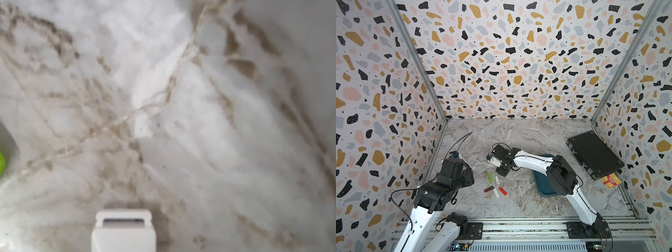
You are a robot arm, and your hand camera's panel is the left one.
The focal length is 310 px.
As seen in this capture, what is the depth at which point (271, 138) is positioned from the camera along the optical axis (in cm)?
9.6

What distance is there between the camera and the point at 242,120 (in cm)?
9.5

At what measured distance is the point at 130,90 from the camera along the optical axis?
9.0 centimetres

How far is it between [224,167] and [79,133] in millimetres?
43

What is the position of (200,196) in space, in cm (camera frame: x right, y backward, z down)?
(0.9, -9.4, 1.9)

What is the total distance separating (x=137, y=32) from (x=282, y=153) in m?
0.053

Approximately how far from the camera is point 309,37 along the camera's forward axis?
0.318 feet

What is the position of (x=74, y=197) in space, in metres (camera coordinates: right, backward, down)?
(-0.028, -0.088, 0.020)

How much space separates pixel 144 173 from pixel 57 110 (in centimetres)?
3.0

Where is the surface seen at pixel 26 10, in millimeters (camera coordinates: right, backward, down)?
(-39, -85, -30)

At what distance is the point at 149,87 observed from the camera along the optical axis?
91mm

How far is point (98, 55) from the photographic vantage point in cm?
8.8

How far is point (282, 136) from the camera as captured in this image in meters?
0.097

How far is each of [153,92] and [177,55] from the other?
12mm

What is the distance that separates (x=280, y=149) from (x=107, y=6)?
0.205 feet

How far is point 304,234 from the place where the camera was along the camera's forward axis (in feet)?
0.324

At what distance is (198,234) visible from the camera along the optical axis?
0.094 metres
